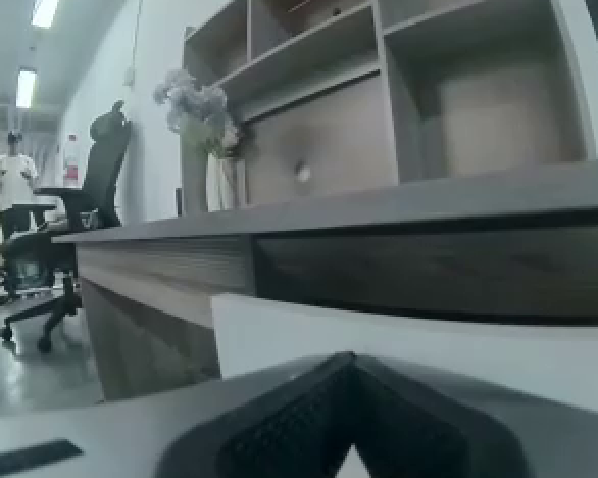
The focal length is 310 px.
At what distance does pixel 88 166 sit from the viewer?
1.68 metres

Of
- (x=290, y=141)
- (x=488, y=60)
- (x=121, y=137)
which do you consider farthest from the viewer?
(x=121, y=137)

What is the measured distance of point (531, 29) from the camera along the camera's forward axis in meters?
0.32

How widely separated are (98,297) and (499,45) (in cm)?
93.7

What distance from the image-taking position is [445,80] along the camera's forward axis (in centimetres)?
45.1

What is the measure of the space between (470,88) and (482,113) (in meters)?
0.05

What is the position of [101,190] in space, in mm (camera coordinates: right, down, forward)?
(-1022, -224, 1508)

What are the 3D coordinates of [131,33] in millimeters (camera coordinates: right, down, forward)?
(-1128, -1252, 1682)

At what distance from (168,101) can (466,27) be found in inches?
21.55

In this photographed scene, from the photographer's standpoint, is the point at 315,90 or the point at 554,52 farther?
the point at 315,90

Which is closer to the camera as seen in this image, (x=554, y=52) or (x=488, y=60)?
(x=554, y=52)

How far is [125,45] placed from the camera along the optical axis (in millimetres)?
1753

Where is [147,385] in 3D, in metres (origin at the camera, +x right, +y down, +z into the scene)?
(-0.383, 0.360, 0.734)

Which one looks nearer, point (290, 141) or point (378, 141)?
point (378, 141)

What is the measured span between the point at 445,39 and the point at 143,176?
149.7 centimetres

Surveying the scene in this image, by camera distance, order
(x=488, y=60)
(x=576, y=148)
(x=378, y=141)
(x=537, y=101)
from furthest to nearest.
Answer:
(x=378, y=141) → (x=488, y=60) → (x=537, y=101) → (x=576, y=148)

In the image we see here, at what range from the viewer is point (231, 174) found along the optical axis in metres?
0.86

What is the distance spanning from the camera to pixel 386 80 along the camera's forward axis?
0.41 metres

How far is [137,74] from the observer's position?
5.091ft

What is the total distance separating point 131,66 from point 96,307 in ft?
5.24

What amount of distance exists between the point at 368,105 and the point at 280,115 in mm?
255

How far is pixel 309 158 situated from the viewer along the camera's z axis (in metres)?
0.70

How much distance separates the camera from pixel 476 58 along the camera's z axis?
408 mm
